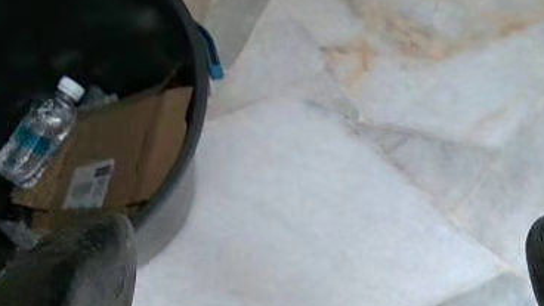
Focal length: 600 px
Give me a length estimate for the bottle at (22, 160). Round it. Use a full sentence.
The actual length of the bottle at (22, 160) is close to 13 cm.
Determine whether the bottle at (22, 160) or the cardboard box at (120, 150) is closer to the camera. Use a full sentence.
Between the cardboard box at (120, 150) and the bottle at (22, 160), the nearer to the camera turns out to be the cardboard box.
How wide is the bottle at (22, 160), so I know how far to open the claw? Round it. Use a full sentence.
From the image, the width of the bottle at (22, 160) is estimated at 5 cm.
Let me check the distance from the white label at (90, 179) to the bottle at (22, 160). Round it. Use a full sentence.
The segment joining the white label at (90, 179) and the bottle at (22, 160) has a length of 13 cm.
